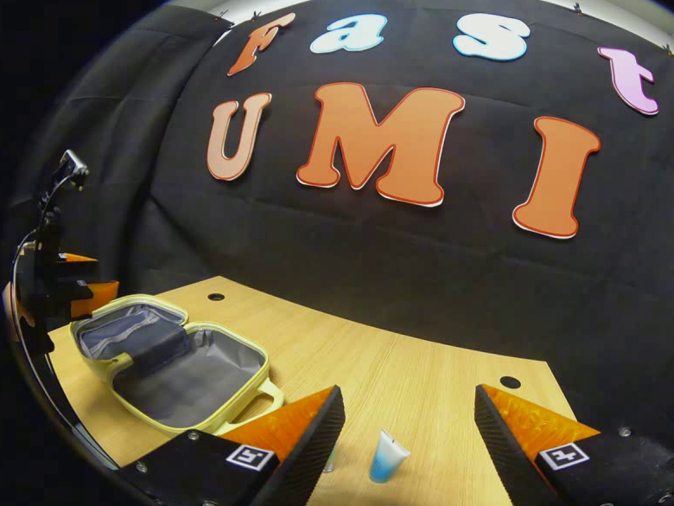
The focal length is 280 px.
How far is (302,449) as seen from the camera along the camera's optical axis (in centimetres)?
8.1

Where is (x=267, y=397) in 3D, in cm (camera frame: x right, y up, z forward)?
(-13.8, -27.5, 41.6)

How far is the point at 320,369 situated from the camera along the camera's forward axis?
0.522 meters

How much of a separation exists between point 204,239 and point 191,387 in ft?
2.116

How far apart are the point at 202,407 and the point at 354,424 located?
0.841ft

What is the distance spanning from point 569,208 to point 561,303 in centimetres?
25.2

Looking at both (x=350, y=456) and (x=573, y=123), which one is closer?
(x=350, y=456)

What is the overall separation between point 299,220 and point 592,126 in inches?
29.86

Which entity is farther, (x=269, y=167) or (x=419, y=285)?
(x=269, y=167)

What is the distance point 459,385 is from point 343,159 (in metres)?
0.621

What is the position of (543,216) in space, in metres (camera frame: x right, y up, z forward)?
(0.416, 0.094, 0.455)

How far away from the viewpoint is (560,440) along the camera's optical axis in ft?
0.177

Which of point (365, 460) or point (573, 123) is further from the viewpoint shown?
point (573, 123)

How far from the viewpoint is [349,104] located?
22.85 inches

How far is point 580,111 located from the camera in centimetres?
35.2

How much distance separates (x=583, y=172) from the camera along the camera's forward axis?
38.8 centimetres

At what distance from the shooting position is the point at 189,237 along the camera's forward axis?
959 mm

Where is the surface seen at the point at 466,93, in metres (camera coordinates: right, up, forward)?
(0.248, 0.403, 0.465)

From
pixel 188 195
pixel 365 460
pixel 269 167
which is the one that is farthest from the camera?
pixel 188 195

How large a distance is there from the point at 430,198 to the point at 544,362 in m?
0.571

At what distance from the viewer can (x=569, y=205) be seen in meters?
0.421

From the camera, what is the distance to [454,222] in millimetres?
546

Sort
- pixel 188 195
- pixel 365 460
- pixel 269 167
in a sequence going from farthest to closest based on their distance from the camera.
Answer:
1. pixel 188 195
2. pixel 269 167
3. pixel 365 460
